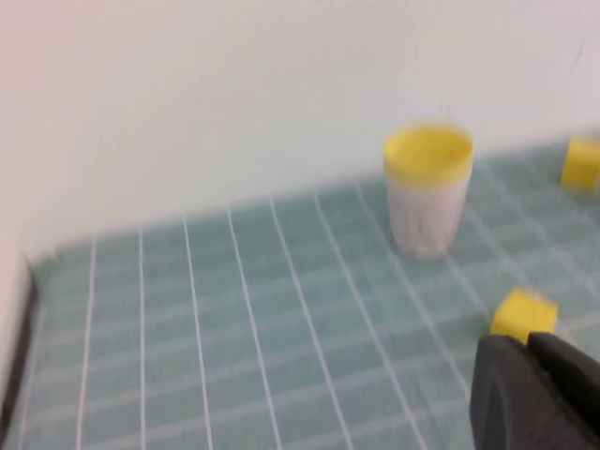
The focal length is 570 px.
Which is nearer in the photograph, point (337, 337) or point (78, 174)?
point (337, 337)

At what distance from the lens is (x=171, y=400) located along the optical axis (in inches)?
18.27

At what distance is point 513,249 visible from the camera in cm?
56.3

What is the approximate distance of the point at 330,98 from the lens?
607 millimetres

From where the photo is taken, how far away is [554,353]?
10.2 cm

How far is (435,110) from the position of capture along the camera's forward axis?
0.64 m

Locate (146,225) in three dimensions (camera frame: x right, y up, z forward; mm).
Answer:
(-178, 6, 657)

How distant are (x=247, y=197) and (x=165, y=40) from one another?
0.661 ft

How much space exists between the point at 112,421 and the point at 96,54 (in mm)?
322

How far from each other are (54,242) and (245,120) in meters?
0.26

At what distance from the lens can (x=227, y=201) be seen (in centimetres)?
66.1

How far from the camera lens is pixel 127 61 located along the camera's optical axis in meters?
0.54

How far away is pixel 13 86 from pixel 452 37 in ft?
1.41

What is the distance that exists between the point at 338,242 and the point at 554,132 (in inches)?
12.58

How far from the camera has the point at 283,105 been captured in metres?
0.60

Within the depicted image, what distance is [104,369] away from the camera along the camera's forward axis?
497mm

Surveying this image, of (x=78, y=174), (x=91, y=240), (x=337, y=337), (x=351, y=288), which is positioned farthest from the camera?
(x=91, y=240)

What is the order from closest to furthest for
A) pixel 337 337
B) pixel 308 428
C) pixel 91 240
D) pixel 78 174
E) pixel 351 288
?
pixel 308 428
pixel 337 337
pixel 351 288
pixel 78 174
pixel 91 240

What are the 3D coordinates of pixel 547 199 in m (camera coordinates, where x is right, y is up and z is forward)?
(0.265, 0.034, 0.621)

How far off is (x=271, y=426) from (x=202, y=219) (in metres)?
0.29

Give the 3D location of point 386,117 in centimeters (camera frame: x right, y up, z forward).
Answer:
(9.4, 12.7, 63.7)

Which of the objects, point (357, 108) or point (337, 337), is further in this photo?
point (357, 108)

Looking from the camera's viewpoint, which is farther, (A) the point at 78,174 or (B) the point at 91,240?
(B) the point at 91,240
